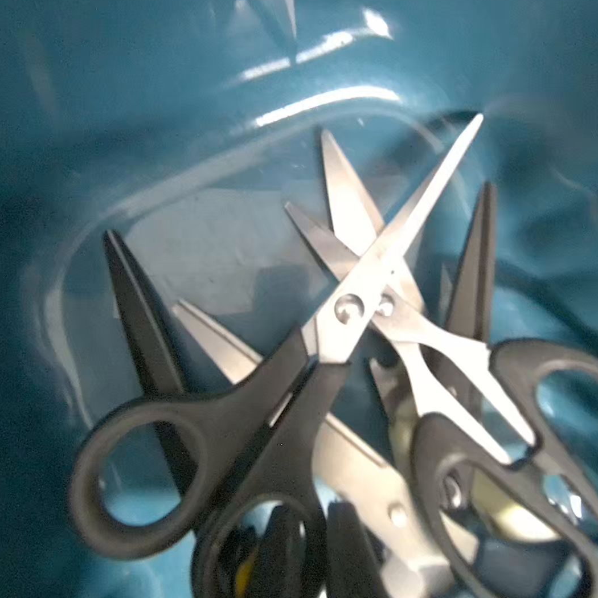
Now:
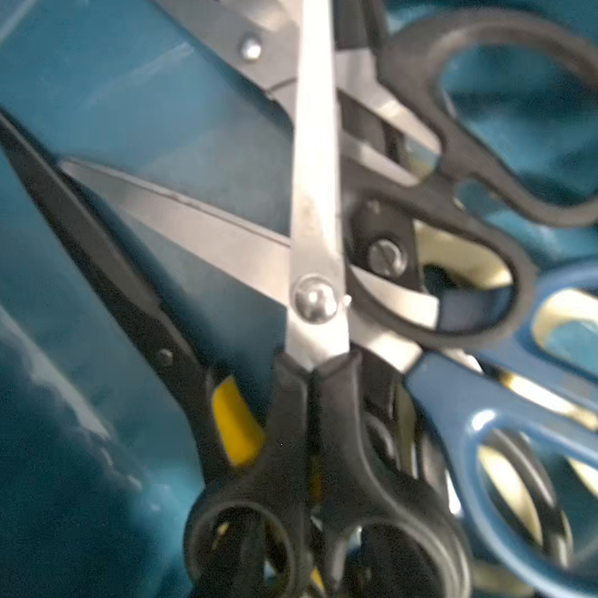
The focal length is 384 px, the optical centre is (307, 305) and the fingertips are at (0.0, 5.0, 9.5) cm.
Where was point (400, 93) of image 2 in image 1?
[509, 389]
